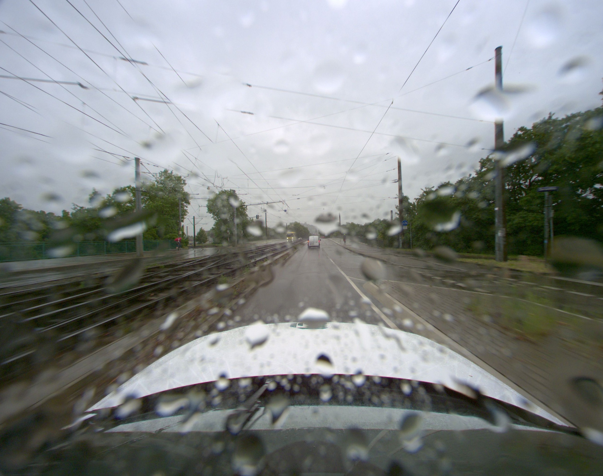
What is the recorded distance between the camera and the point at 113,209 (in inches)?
883

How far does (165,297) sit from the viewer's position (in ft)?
17.1

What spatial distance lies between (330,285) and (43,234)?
79.5 meters

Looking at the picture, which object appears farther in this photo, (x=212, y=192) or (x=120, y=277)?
(x=212, y=192)

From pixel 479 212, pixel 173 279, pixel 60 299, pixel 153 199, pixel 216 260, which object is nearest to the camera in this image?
pixel 60 299

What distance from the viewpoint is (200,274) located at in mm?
9522

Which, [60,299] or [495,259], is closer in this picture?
[60,299]

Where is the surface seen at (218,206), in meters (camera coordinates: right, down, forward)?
(-21.23, -7.32, 54.86)

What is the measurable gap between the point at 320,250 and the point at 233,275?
23.6 m

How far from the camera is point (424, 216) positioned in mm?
21445

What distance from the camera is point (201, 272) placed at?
984 centimetres

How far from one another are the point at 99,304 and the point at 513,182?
1057 inches

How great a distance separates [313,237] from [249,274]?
2311 centimetres

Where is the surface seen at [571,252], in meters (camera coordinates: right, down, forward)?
(17.51, 1.02, 14.89)

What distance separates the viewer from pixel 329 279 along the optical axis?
8187 millimetres

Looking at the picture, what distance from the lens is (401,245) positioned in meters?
26.2

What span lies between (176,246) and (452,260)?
32607 mm

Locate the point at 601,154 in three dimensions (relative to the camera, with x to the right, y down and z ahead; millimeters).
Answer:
(16160, -4442, 12305)

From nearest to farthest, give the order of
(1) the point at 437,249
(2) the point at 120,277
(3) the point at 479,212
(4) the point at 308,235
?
(2) the point at 120,277, (3) the point at 479,212, (1) the point at 437,249, (4) the point at 308,235

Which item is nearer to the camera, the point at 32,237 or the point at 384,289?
the point at 384,289

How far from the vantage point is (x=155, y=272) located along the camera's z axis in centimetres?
938

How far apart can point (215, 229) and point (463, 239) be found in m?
58.9

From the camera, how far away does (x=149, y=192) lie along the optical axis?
126 ft
